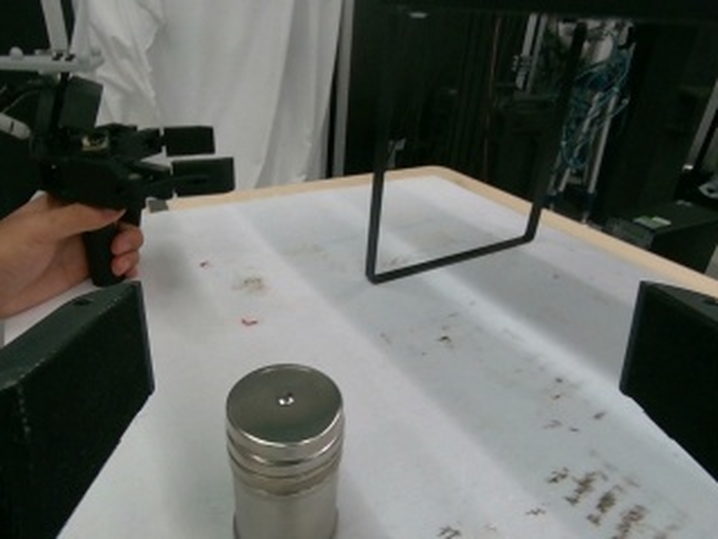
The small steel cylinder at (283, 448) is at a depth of 15 centimetres.
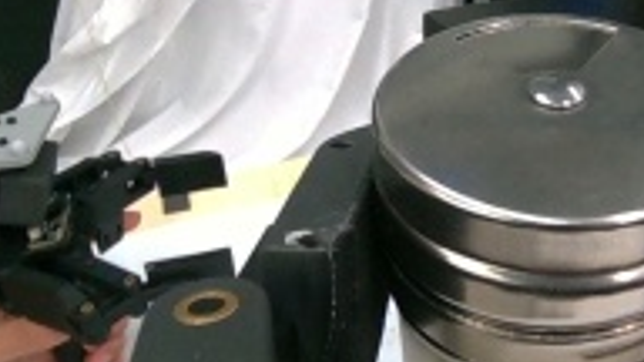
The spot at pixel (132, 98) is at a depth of 180 centimetres.
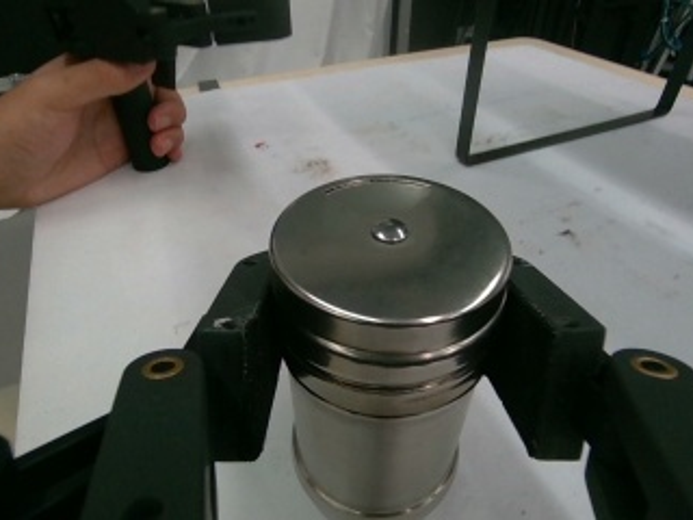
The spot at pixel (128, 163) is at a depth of 31 centimetres.
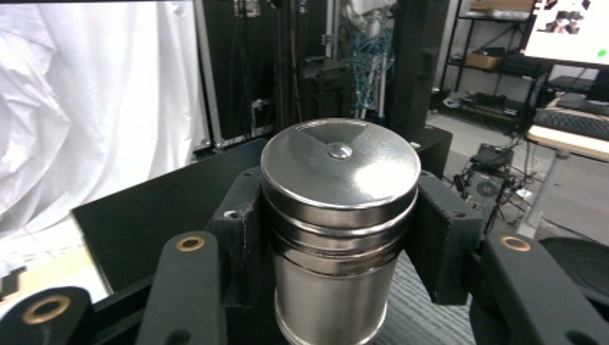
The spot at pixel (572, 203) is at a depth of 167 centimetres.
